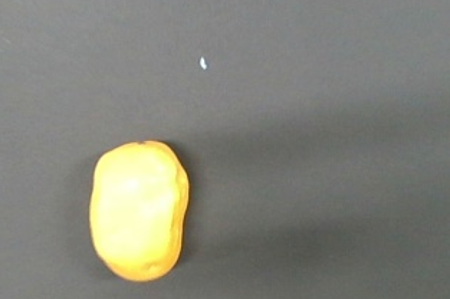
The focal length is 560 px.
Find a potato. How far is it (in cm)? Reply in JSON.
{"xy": [141, 213], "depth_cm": 34.1}
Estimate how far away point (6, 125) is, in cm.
37.1
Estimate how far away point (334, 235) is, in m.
0.404
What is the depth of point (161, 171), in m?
0.340
